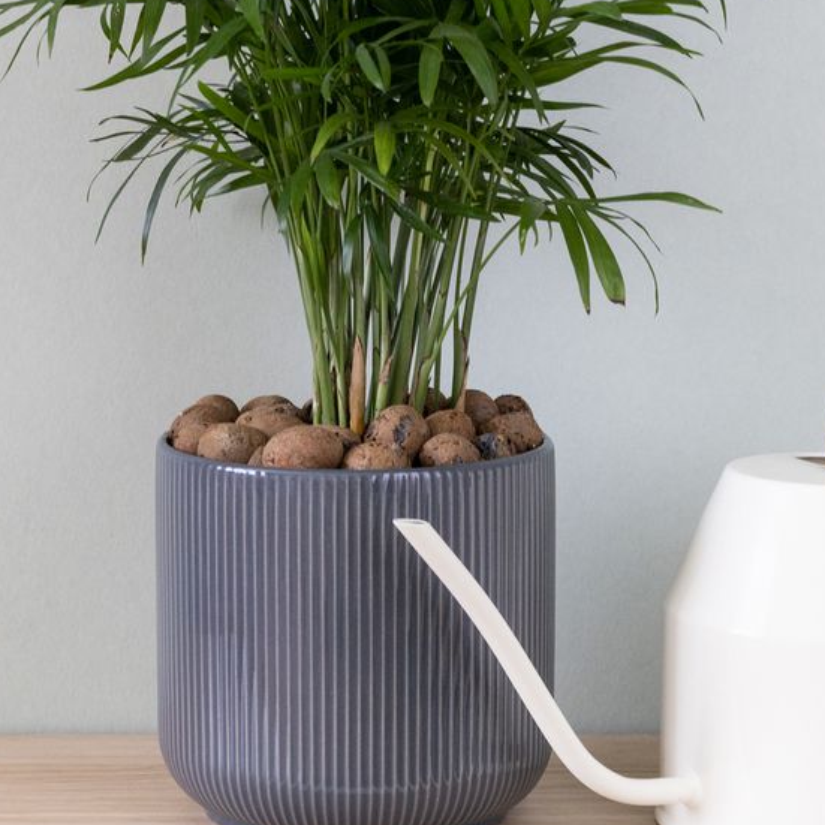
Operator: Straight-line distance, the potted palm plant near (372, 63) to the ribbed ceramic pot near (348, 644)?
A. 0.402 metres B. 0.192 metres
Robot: B.
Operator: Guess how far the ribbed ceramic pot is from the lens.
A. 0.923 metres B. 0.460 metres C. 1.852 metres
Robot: A.
